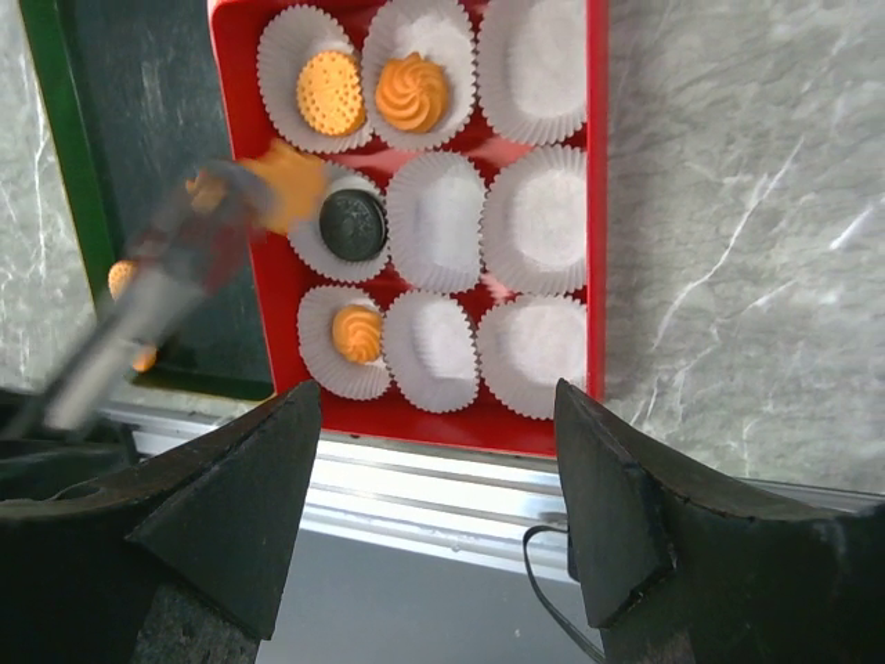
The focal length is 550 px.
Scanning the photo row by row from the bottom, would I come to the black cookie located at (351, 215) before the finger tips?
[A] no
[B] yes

[A] no

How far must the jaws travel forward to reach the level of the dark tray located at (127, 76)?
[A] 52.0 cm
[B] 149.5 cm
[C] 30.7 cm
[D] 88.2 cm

[C] 30.7 cm

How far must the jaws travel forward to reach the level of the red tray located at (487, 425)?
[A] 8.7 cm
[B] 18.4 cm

[A] 8.7 cm

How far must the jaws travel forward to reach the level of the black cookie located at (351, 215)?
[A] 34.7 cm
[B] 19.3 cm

[B] 19.3 cm

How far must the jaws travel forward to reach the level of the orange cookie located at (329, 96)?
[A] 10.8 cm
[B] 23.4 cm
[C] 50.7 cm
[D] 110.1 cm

[B] 23.4 cm

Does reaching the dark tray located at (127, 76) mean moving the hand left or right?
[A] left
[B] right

[A] left

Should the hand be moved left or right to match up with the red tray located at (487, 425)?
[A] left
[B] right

[B] right

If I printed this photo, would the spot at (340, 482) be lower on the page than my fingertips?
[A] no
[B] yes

[B] yes

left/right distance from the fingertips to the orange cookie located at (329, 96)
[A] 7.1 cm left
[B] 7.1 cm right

[A] 7.1 cm left

